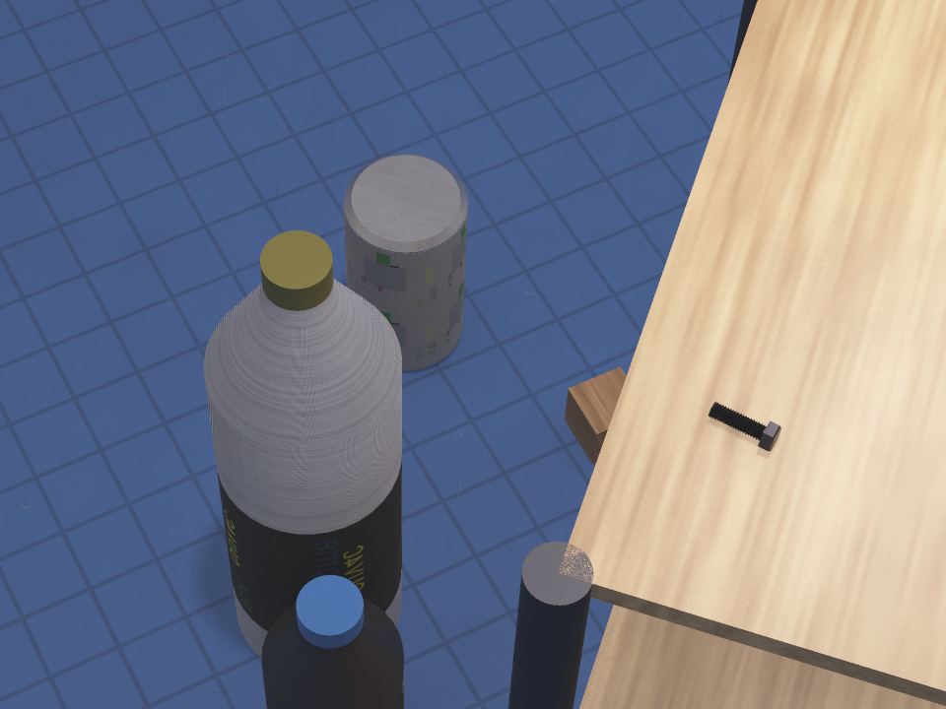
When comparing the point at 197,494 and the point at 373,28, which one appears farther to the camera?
the point at 373,28

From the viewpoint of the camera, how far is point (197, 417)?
123.4cm

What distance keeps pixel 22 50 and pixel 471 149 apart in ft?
0.952

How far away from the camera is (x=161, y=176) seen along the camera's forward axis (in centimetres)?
132.6

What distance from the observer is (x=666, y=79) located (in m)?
1.379

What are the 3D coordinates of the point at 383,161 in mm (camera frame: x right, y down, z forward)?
(-48, -104, 1182)

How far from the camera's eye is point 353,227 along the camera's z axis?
1.162 m

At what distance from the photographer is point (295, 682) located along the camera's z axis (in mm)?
1002

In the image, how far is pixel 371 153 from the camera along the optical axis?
1.341 meters

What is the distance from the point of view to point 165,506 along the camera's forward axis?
120.2cm

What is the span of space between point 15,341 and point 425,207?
0.862ft

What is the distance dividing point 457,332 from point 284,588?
0.237 m

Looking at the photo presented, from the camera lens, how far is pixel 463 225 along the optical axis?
116.9 centimetres

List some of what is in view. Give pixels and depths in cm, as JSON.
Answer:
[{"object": "bolt", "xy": [747, 425], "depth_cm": 61.5}, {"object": "bottle", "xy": [306, 436], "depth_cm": 95.1}]

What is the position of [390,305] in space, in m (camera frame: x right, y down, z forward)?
(-0.045, -0.026, 1.197)

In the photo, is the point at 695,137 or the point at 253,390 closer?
the point at 253,390

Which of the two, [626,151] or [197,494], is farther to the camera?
[626,151]

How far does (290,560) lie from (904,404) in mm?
472
